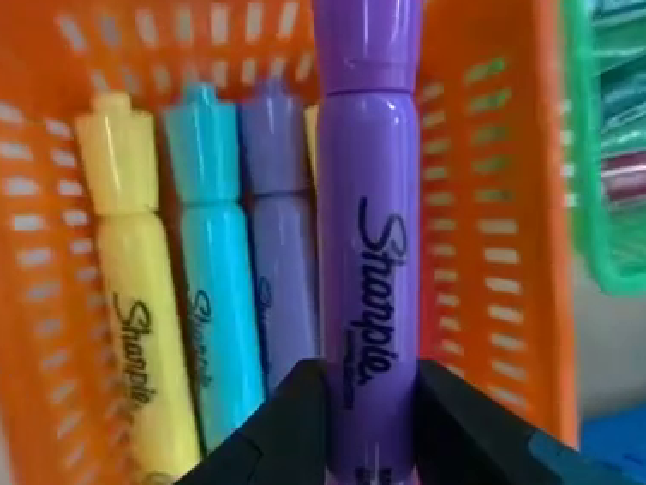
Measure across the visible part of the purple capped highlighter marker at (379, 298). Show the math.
Actual size ≈ 1.6 cm
Edge pixels: (321, 298), (418, 298)
Size in the image = 418 − 321 = 97 px
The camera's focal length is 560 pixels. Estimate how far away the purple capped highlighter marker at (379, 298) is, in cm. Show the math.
Distance = focal length × actual size / size in the image = 560 × 1.6 / 97 = 9.2 cm
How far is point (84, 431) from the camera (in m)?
0.123
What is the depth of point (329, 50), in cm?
8.3
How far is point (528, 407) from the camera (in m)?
0.129
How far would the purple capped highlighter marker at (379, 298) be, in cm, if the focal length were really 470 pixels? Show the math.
Distance = focal length × actual size / size in the image = 470 × 1.6 / 97 = 7.8 cm
